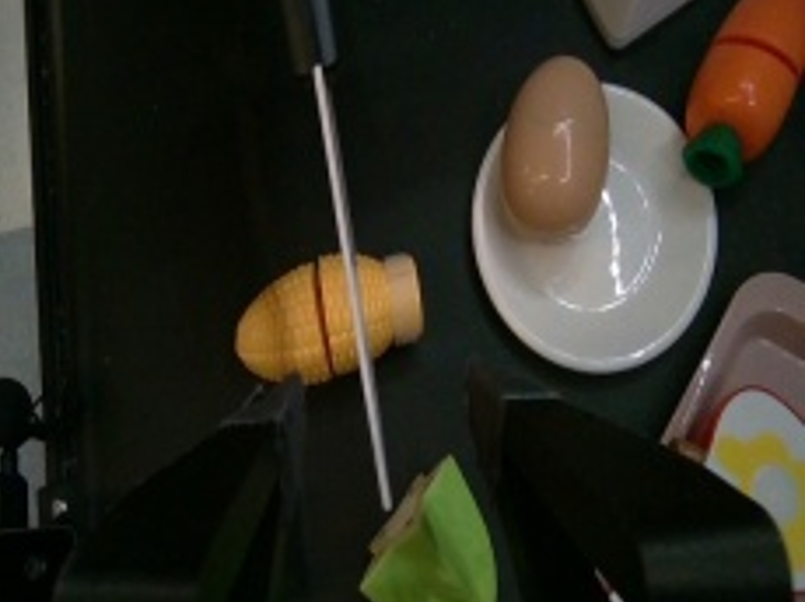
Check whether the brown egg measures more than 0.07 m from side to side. no
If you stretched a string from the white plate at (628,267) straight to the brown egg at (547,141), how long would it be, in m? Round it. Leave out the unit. 0.06
